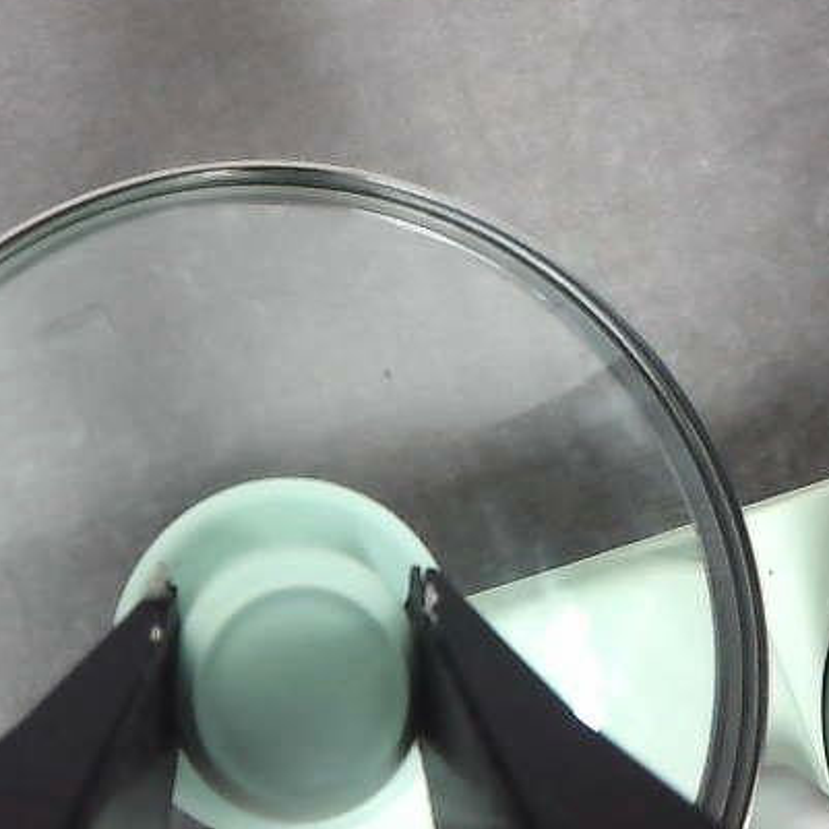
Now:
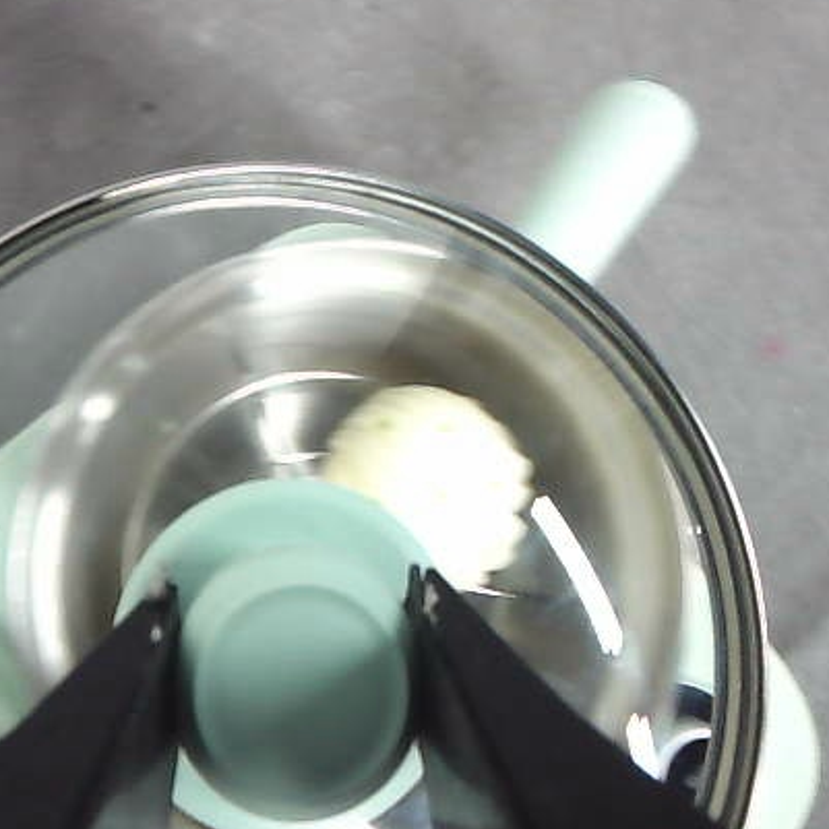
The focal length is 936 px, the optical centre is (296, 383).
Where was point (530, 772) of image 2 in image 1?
on the gripper
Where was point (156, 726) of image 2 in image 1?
on the gripper
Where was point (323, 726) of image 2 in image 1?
moved
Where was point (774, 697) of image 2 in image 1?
out of view
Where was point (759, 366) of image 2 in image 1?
out of view
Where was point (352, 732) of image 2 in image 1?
moved
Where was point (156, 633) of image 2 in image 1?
on the gripper
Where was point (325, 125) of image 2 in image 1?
out of view
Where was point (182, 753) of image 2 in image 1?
moved
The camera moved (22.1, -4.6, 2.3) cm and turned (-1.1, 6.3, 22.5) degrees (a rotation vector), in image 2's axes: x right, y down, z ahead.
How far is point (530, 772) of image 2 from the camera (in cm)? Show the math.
Same point in image 1: it moves with the camera, so can't triangulate
Depth by eye ≈ 7.8 cm
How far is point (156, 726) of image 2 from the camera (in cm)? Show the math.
Same point in image 1: it moves with the camera, so can't triangulate
Depth by eye ≈ 10.2 cm
